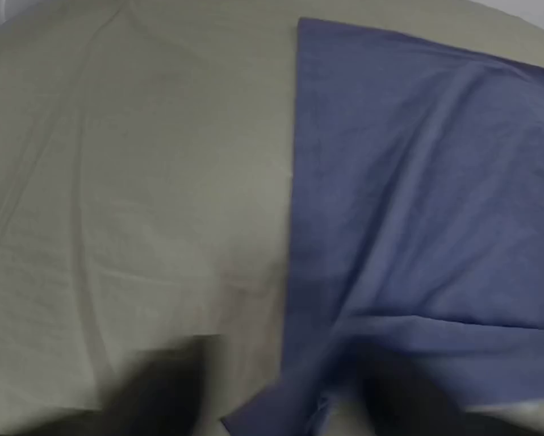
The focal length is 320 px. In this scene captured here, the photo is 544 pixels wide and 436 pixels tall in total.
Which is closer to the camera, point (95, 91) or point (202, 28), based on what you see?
point (95, 91)

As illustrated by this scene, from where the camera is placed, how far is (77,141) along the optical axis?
0.815ft

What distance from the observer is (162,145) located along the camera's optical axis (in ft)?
0.806

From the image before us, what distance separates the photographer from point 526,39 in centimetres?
52.6

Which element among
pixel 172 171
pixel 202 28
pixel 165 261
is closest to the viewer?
pixel 165 261

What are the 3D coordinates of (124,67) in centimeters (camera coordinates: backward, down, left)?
(-32.3, -17.2, 17.3)

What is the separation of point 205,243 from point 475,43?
0.559 metres

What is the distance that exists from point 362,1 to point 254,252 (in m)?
0.562

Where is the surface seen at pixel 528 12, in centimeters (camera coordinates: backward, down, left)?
(-76.3, -74.3, -94.2)

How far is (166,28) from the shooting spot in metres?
0.386

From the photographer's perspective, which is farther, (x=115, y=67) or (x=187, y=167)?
(x=115, y=67)

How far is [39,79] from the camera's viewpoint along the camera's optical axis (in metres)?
0.316

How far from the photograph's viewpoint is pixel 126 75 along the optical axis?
0.311 meters

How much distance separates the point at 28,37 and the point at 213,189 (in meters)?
0.531

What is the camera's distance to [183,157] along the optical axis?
0.783ft

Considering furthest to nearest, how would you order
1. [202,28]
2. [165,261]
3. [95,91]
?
[202,28] > [95,91] > [165,261]

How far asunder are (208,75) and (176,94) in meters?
0.043

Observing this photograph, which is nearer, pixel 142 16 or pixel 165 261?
pixel 165 261

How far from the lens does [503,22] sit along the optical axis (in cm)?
59.1

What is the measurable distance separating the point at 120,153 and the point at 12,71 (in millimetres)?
311

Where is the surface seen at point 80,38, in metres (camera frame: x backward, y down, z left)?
(-0.385, -0.267, 0.294)

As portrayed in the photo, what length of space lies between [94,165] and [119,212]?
5.9 cm

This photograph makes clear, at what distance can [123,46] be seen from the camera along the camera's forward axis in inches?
14.07
